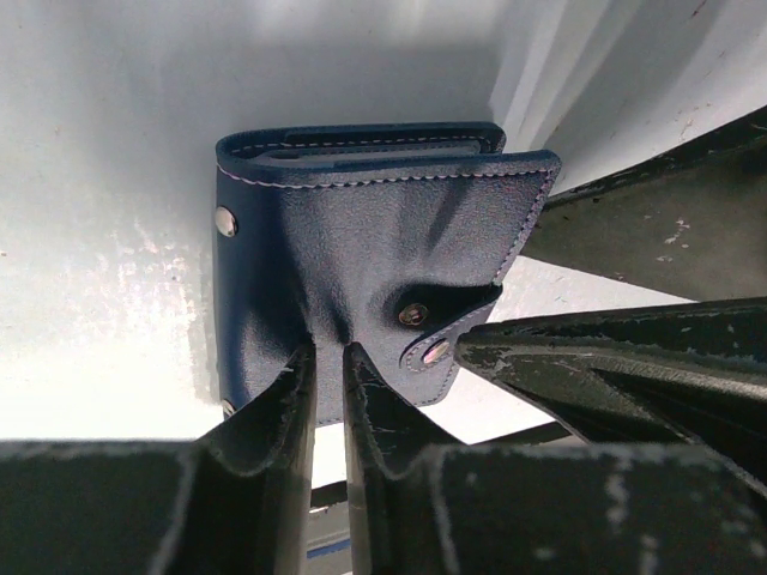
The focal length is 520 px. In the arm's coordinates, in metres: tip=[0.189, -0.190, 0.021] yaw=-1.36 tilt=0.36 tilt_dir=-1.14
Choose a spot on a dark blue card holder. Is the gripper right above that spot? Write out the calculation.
Dark blue card holder: at (362, 240)
Where the gripper would land: (312, 317)
Error right in the image ~ 0.008 m
Error up in the image ~ 0.042 m
Image right, in the arm's axes = (cos(yaw), sin(yaw)) = (cos(-1.36), sin(-1.36)) = (0.209, -0.978)
Image up, in the arm's axes = (-sin(yaw), cos(yaw)) = (0.978, 0.209)
Move = error right * image right + error up * image up = 0.008 * (0.209, -0.978) + 0.042 * (0.978, 0.209) = (0.043, 0.001) m
New position = tip + move = (0.189, -0.190) + (0.043, 0.001) = (0.232, -0.189) m
Length of the move = sqrt(0.043**2 + 0.001**2) = 0.043 m
Lined up (within 0.02 m)? 0.043 >= 0.02, so no
